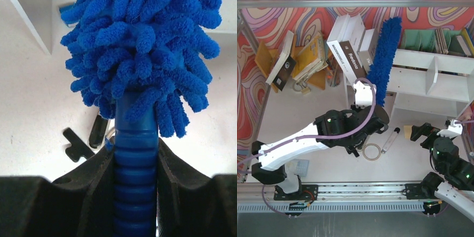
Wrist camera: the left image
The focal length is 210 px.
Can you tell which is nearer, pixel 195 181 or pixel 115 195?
pixel 195 181

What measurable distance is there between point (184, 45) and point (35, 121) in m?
0.439

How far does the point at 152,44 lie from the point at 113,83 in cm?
2.7

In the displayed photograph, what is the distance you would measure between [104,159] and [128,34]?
0.205ft

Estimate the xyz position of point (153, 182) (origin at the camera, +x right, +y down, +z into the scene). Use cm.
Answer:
(1.9, 3.5, 11.2)

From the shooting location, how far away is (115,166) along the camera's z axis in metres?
0.116

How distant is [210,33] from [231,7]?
0.123 meters

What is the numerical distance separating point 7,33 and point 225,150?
58.6cm

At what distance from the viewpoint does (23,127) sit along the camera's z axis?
476 millimetres

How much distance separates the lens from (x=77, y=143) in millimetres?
468

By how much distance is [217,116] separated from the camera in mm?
503

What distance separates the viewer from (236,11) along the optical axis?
1.341 ft

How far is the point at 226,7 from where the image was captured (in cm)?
40.8

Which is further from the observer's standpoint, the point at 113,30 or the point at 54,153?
the point at 54,153

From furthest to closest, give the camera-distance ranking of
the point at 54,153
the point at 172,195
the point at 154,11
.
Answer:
the point at 54,153 → the point at 154,11 → the point at 172,195

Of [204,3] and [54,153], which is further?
[54,153]

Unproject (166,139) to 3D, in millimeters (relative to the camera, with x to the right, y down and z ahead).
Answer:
(114, 50, 489)

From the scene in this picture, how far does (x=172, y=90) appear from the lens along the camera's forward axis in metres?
0.103

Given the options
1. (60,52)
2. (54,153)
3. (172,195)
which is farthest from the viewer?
(60,52)

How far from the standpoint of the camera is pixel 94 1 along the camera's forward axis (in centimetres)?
10.8

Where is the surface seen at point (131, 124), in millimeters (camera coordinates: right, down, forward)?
(7, 3, 110)

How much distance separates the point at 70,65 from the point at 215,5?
0.084 metres

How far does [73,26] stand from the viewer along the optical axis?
1.678ft
